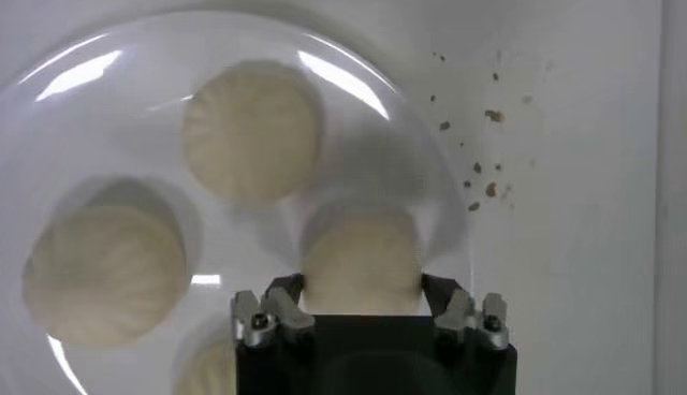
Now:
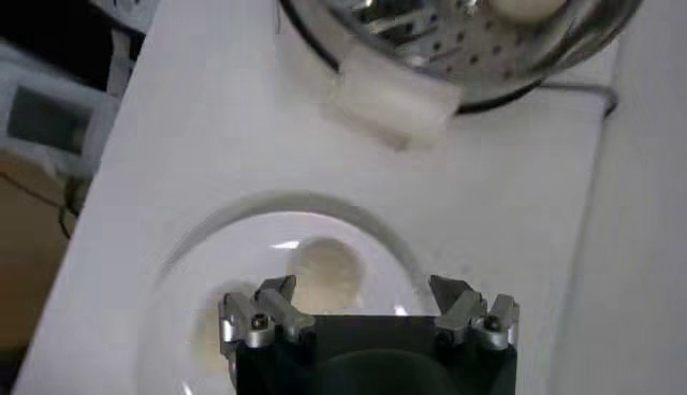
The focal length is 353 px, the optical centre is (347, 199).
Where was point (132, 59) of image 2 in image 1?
out of view
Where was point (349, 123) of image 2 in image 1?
out of view
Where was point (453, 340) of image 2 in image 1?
on the gripper
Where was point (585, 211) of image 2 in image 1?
out of view
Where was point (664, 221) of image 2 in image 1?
out of view
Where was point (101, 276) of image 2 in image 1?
out of view
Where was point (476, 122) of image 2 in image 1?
out of view
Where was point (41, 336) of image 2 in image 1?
out of view
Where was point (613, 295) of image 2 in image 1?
out of view
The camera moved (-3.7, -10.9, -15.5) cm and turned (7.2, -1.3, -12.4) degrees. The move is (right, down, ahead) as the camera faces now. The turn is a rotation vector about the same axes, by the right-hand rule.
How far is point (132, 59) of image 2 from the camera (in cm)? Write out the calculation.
In image 1: out of view, so can't triangulate
Depth ≈ 85.8 cm
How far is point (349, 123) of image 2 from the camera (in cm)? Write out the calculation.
In image 1: out of view, so can't triangulate
Depth ≈ 40.7 cm
